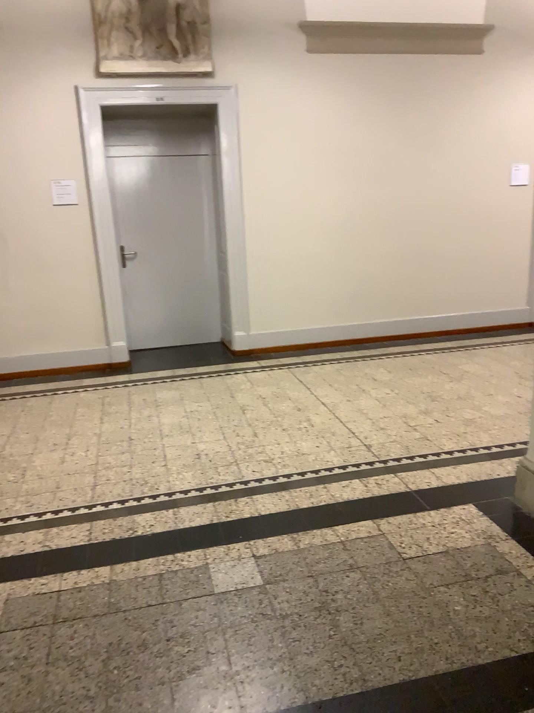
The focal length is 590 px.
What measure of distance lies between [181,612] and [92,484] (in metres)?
1.29

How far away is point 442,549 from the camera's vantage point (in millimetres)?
2557

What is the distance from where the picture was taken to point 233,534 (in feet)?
8.99

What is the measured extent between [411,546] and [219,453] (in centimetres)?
141

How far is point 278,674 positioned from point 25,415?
3.25 metres

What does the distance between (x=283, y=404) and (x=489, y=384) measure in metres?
1.66

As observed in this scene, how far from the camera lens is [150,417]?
170 inches

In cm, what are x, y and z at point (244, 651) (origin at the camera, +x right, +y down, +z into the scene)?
(-7, 103, 201)

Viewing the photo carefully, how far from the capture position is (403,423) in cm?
399

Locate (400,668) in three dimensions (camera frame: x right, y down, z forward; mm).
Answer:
(434, 1030, 1907)

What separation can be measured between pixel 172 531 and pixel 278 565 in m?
0.58

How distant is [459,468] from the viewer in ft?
10.8

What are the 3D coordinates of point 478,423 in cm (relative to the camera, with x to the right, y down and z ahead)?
(141, 49, 392)

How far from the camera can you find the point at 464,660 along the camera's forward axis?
1.94 meters

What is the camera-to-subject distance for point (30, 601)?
7.62 feet

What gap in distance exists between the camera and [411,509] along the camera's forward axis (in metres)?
2.88

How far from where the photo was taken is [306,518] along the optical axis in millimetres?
2863

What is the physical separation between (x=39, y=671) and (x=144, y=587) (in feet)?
1.64
